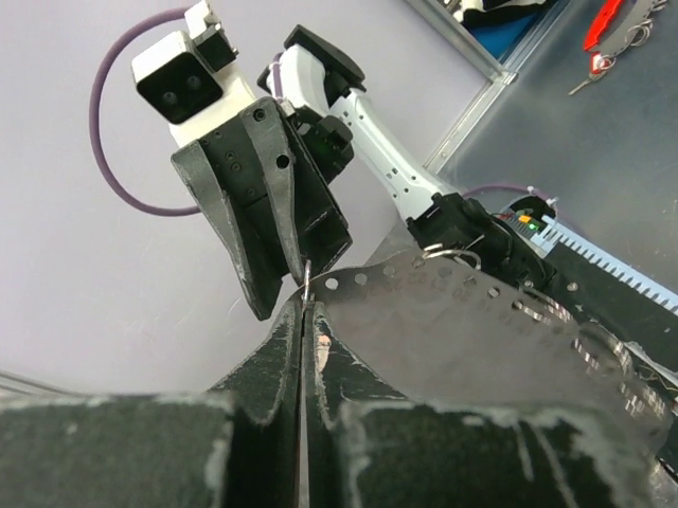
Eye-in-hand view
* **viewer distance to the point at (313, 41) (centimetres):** 57.4
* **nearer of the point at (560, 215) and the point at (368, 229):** point at (560, 215)
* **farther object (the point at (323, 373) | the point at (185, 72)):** point at (185, 72)
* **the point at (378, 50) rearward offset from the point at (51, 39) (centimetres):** 13.6
